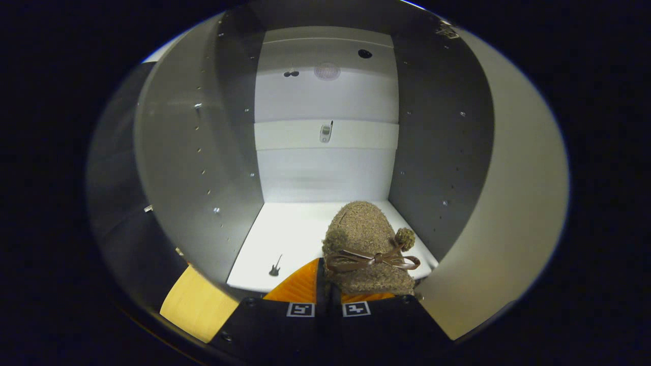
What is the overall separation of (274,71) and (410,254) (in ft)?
1.69

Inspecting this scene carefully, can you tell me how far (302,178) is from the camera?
0.41 m

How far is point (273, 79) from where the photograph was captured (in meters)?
0.28

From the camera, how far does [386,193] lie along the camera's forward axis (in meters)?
0.45

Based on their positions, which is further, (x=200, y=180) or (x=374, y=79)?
(x=374, y=79)

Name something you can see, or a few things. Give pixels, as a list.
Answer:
- shoe [367,248]

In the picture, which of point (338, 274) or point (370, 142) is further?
point (370, 142)

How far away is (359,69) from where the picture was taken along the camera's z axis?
289 mm

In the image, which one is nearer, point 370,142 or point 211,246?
point 211,246

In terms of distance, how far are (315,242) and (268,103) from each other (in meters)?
0.35

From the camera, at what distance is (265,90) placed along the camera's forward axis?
29.6 centimetres

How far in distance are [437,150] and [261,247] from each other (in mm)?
359

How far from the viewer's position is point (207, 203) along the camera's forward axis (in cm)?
16.9

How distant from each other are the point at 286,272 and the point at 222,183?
0.18 m

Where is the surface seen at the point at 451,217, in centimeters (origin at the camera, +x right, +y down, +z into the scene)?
(18.9, 5.0, 20.6)

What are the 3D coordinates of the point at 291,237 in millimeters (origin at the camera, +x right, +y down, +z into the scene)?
(-70, 101, 288)

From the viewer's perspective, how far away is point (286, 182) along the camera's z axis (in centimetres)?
41.2

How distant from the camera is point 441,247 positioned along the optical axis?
0.723 ft
